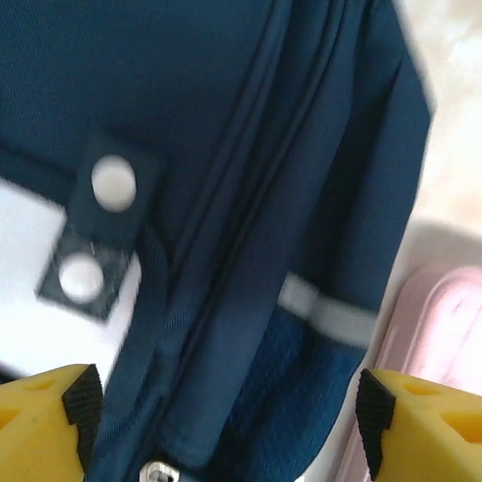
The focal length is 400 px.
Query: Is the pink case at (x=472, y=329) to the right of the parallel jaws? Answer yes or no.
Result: Yes
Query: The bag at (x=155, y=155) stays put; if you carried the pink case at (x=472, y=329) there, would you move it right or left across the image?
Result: Left
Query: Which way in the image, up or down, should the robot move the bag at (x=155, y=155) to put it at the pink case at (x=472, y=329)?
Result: Down
